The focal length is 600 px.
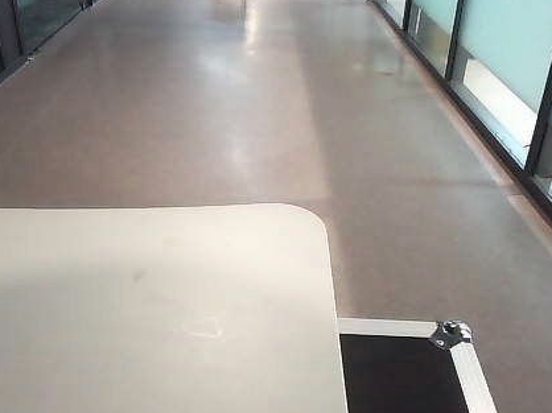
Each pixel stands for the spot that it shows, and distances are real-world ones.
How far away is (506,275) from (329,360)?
145.9 centimetres

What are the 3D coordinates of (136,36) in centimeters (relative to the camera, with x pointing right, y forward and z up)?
(-91.3, 395.7, 111.6)

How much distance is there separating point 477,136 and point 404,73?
3.017ft

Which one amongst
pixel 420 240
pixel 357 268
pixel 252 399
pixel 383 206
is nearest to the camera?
pixel 252 399

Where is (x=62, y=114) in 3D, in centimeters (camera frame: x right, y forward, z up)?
(-96.5, 272.9, 41.8)

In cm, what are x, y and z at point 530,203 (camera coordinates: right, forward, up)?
(89.0, 211.2, 0.9)

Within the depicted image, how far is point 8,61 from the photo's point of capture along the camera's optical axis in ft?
10.513

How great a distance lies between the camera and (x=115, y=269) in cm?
49.6

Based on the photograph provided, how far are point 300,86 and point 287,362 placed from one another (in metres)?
2.878

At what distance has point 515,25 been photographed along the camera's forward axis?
2370 millimetres

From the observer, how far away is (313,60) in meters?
3.615

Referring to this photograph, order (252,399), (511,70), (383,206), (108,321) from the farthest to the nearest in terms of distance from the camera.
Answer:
(511,70), (383,206), (108,321), (252,399)

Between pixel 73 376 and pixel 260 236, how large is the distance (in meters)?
0.212

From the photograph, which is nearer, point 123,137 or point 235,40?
point 123,137

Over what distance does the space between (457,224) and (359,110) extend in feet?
3.537

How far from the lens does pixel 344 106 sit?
2.941 meters

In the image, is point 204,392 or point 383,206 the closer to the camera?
point 204,392

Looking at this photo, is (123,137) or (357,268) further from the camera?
(123,137)

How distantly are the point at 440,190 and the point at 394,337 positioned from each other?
1574 mm

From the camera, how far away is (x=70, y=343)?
420mm

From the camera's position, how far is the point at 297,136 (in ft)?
8.495

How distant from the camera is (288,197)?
210.3cm

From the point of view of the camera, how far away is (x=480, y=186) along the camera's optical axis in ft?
7.278
